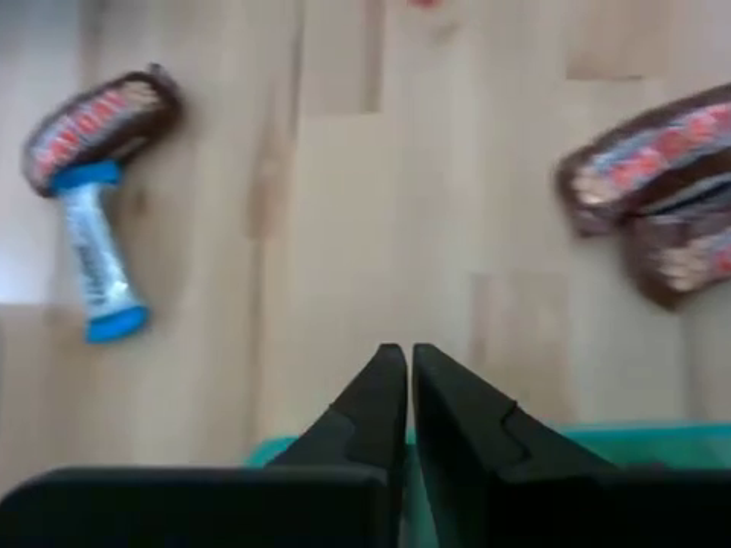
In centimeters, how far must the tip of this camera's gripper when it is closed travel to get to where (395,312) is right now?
11.7

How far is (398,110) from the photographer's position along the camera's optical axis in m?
0.243

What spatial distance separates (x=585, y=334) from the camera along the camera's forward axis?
0.211 metres

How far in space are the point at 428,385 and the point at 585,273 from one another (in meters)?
0.156

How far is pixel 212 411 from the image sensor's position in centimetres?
23.3

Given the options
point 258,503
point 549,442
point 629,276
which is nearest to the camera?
point 258,503

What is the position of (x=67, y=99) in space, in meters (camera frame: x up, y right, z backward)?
(0.100, -0.170, -0.280)

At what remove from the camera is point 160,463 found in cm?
23.3

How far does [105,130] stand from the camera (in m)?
0.243

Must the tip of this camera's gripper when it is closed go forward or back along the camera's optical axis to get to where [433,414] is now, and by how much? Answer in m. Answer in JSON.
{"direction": "back", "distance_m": 0.026}

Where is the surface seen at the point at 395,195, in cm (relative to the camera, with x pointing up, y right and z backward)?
(3.7, 1.4, -23.6)

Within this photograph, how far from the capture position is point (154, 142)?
0.866 feet

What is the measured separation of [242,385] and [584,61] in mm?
222

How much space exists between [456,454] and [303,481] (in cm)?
4.1

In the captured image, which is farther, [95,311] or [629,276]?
[95,311]

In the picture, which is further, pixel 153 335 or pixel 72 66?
pixel 72 66

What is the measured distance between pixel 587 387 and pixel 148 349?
0.205 meters

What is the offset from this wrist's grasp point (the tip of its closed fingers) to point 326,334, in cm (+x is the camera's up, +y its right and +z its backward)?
(-0.8, -2.8, -12.1)

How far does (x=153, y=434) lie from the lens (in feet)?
0.774

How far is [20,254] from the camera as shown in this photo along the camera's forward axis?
267mm

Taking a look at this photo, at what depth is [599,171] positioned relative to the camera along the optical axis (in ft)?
0.668

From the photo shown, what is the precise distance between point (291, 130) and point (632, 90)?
0.533 feet

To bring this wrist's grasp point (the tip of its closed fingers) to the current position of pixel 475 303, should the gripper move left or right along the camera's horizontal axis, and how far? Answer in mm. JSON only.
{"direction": "right", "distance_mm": 40}

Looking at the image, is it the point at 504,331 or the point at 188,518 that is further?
the point at 504,331

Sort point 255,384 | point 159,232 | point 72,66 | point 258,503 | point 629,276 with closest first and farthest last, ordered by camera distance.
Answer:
point 258,503
point 629,276
point 255,384
point 159,232
point 72,66

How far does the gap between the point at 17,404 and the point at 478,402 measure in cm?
26.9

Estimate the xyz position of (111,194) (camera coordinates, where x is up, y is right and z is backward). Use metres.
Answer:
(0.042, -0.134, -0.260)
